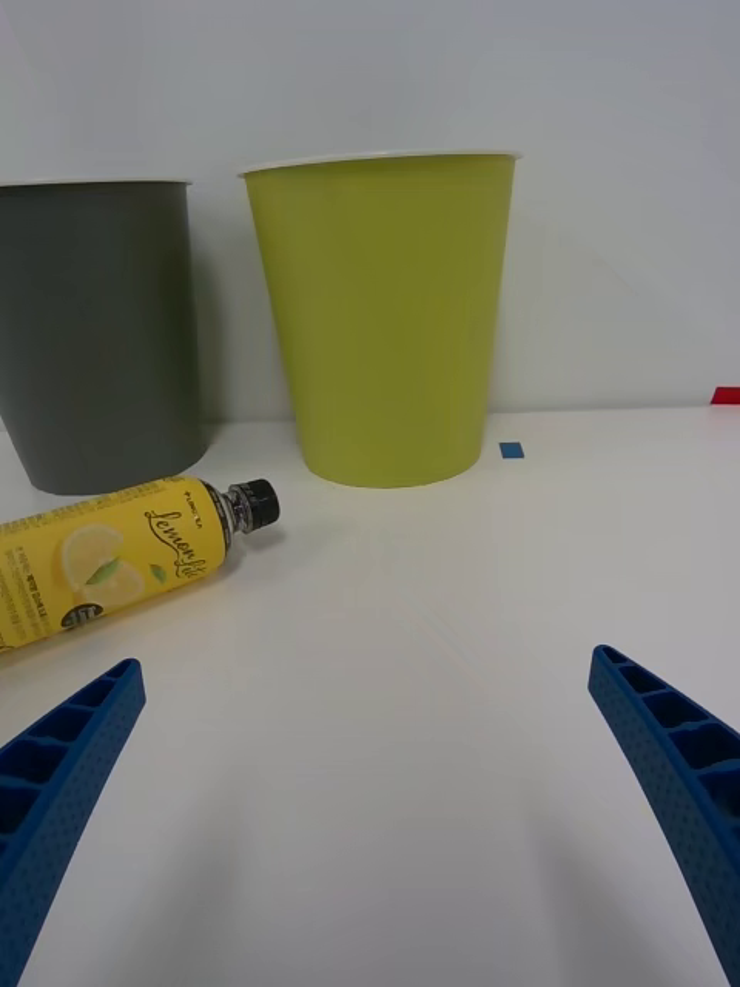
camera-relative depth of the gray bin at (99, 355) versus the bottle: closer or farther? Farther.
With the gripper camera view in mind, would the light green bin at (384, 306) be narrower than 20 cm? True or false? True.
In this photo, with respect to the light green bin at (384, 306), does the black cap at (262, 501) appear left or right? Left.
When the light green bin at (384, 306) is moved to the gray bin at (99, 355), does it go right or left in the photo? Left.
